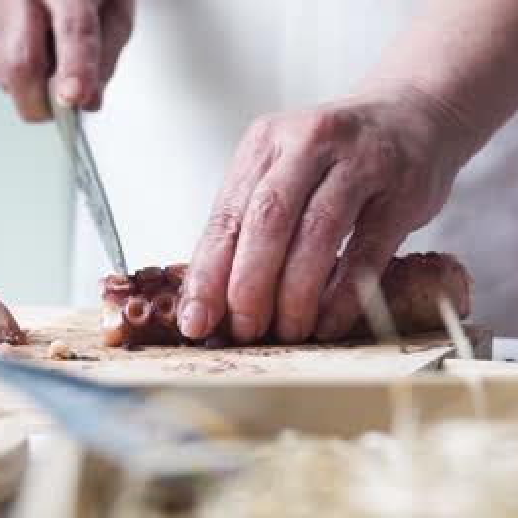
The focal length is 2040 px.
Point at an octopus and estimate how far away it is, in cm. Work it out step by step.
Position in the image: (161, 293)
Endpoints: (103, 312), (467, 289)
Span in pixels = √((467 - 103)² + (312 - 289)²) = 365 px
Real span ≈ 20.0 cm
Distance = focal length × real span / span in pixels = 2040 × 20.0 / 365 = 111.8 cm
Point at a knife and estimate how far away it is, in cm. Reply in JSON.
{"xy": [124, 422], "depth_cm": 68.6}
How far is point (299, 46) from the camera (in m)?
1.42
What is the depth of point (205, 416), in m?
0.70
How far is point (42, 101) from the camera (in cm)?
126.3
